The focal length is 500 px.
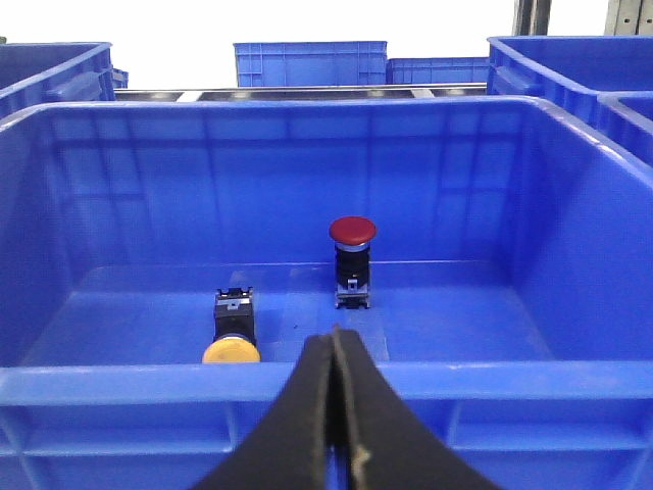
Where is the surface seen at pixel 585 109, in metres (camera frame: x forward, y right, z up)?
(0.411, 0.208, 0.101)

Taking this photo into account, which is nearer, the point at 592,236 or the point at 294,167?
the point at 592,236

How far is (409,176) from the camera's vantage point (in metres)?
0.425

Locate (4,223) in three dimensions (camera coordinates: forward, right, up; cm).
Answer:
(35.2, -22.7, 0.8)

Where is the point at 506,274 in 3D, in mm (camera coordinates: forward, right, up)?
(440, 154, -35)

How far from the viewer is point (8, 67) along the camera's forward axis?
648 millimetres

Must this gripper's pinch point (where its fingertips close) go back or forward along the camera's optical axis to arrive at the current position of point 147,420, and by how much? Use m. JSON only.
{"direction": "forward", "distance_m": 0.048}

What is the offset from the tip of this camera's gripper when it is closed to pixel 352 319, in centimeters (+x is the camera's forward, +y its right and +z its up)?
(28.6, 1.7, -3.7)

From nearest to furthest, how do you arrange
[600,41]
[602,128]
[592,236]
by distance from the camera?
1. [592,236]
2. [602,128]
3. [600,41]

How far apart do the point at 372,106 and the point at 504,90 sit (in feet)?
0.823

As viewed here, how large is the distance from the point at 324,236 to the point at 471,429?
29.5 centimetres

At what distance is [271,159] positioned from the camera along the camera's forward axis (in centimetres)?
42.0

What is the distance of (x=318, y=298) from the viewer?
1.402ft

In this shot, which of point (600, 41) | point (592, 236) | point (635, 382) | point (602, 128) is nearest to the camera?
point (635, 382)

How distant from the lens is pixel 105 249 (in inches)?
18.27

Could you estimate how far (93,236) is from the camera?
455 mm

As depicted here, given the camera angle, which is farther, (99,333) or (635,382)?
(99,333)

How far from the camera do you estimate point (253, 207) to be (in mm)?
441

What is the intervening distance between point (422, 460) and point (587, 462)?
148mm

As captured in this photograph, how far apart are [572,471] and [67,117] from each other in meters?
0.415

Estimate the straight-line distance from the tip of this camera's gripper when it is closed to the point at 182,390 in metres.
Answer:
0.056

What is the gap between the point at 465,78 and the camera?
1.241 m

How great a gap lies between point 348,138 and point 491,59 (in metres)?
0.328

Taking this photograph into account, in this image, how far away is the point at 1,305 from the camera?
13.59 inches

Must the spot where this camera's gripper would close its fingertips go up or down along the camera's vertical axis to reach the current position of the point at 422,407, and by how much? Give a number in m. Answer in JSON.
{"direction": "down", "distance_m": 0.024}

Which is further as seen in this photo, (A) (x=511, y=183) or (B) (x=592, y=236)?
(A) (x=511, y=183)

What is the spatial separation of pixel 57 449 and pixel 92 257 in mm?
324
